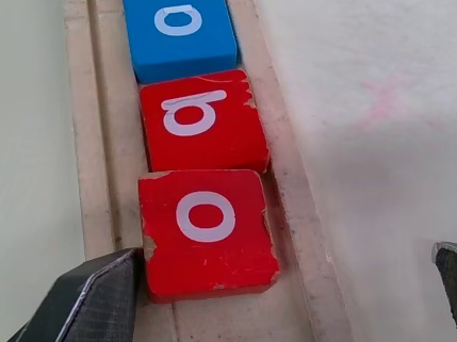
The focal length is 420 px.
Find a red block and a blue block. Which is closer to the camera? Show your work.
Red block: pixel (209, 246), depth: about 9.5 cm
Blue block: pixel (180, 33), depth: about 12.3 cm
Compare the depths: 9.5 < 12.3
Closer: red block
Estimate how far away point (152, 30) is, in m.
0.12
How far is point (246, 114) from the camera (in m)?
0.11
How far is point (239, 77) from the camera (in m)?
0.12
